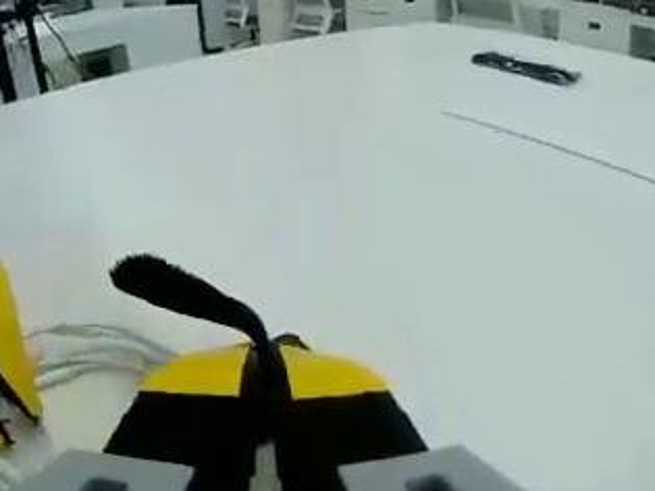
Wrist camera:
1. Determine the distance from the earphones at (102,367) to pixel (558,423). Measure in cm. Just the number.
15.8
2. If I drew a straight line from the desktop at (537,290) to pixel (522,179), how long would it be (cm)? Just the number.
10.5
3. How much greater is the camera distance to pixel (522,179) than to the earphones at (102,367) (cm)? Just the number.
11.5
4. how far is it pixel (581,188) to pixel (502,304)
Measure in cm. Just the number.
12.8
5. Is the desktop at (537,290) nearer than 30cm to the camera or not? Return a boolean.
true
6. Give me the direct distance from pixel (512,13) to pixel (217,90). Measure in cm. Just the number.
194.3
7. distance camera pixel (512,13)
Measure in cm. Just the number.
178.9
